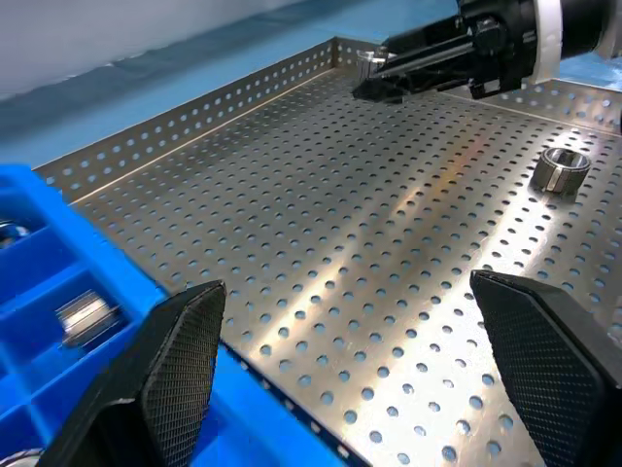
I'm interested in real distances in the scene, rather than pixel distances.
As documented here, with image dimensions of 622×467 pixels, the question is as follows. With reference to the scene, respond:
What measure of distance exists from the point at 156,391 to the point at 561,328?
0.073 m

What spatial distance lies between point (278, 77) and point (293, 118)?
0.222 ft

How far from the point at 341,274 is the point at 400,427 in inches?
4.06

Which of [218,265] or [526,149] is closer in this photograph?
[218,265]

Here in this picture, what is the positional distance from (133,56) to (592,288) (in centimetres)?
65.8

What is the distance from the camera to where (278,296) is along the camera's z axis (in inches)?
9.94

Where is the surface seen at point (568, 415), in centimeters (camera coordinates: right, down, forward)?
(4.5, 3.1, 6.6)

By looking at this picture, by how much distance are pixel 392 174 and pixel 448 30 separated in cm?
13.5

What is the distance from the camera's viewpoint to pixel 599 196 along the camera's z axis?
312 millimetres

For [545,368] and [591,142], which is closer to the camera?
[545,368]

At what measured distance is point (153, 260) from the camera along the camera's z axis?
28.1 cm

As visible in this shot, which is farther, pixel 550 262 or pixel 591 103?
pixel 591 103

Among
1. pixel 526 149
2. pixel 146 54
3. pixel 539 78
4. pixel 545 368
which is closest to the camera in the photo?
pixel 545 368

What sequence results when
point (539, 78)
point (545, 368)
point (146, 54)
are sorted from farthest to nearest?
1. point (146, 54)
2. point (539, 78)
3. point (545, 368)

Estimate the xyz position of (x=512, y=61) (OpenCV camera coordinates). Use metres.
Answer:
(0.116, -0.101, 0.218)

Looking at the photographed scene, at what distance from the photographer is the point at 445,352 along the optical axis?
0.713 ft

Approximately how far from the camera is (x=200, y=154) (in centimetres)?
38.7

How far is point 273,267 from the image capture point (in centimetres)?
27.2

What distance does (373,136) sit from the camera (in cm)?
39.3

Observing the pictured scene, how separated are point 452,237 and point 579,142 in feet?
0.655

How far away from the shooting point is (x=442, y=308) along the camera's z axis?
0.784 feet

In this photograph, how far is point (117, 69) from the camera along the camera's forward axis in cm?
55.9

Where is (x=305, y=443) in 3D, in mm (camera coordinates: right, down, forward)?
(-2, 66, 123)
